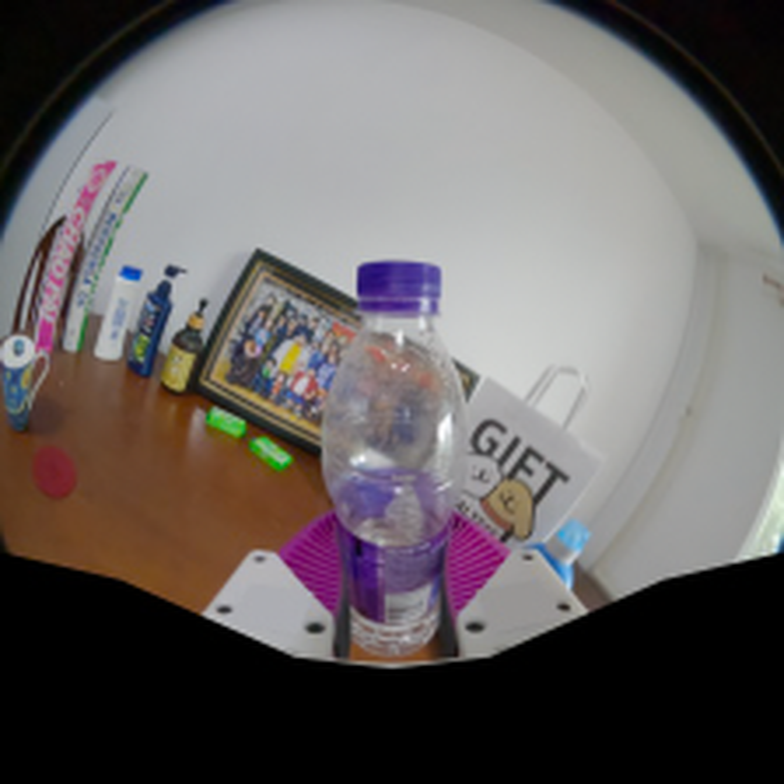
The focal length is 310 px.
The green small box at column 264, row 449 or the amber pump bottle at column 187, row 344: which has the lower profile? green small box
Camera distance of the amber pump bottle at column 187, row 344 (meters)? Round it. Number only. 0.50
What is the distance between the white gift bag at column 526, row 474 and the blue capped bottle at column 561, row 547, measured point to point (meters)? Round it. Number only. 0.17
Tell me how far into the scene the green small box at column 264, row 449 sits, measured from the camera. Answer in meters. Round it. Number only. 0.53
